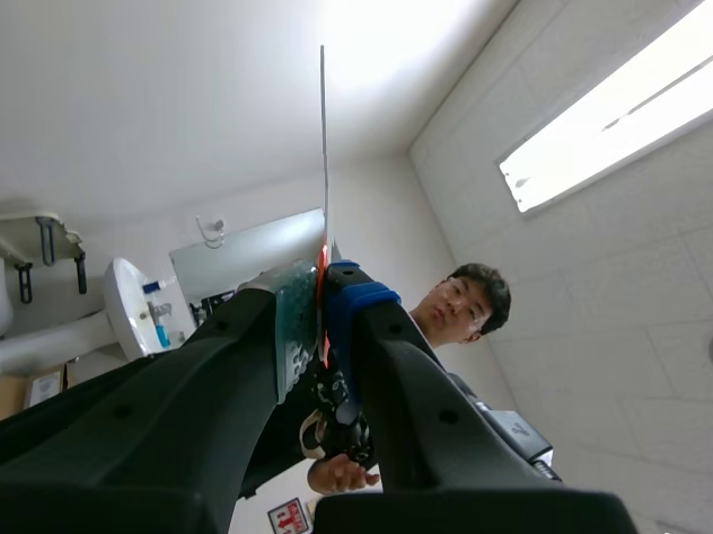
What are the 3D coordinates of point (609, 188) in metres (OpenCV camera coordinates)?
(0.899, -0.279, 1.538)

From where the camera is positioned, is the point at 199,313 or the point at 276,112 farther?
the point at 199,313

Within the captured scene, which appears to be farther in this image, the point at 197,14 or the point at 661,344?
the point at 661,344

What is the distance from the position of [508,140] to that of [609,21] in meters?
0.610

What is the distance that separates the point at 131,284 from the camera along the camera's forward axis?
6.748 feet

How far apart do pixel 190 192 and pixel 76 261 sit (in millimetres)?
635

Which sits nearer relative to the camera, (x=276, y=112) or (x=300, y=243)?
(x=276, y=112)

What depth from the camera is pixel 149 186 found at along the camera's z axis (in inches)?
79.04

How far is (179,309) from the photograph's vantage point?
2283 mm

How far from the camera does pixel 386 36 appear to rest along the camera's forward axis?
1540 millimetres

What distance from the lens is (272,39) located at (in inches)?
53.77

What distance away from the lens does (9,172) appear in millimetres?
1538

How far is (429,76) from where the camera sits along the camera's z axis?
1.900m

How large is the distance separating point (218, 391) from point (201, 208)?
248.9cm

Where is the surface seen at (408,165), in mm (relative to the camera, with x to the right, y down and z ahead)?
(322, -626, 2701)

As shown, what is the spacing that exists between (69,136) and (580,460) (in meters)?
2.601

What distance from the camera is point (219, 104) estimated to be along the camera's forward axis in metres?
1.593

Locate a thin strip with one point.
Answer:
(325, 156)
